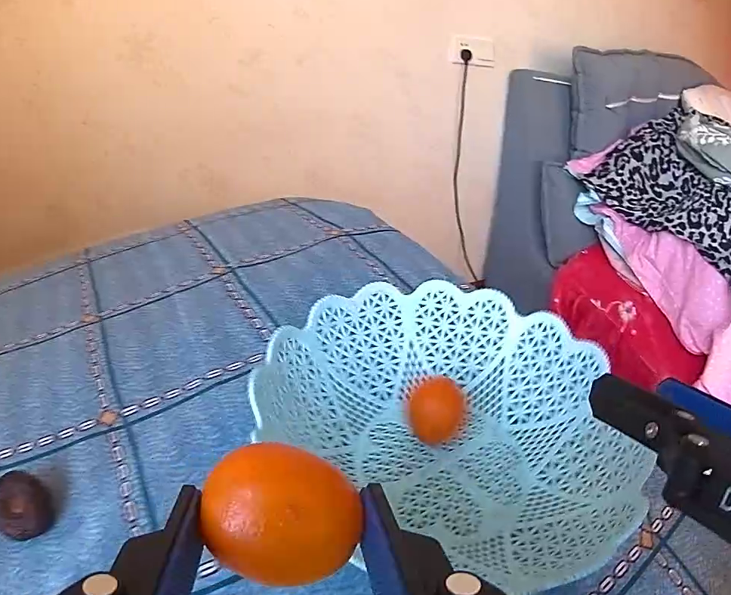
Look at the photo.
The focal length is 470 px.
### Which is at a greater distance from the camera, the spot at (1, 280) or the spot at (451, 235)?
The spot at (451, 235)

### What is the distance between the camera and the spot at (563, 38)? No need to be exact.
140 centimeters

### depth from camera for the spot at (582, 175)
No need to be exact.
131 centimeters

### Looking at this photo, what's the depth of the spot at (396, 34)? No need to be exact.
113 centimeters

